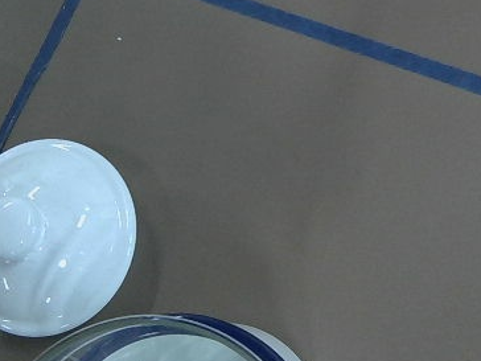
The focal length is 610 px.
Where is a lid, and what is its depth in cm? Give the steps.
Location: (42, 232)
Edges: (43, 140), (43, 335)
Span in pixels = 335 − 140 = 195 px
Physical span ≈ 10.2 cm
Distance from the camera = focal length × physical span ÷ span in pixels = 610 × 10.2 ÷ 195 = 31.9 cm
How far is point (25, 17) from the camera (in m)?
0.380
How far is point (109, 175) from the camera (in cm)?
32.7
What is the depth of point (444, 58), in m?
0.329
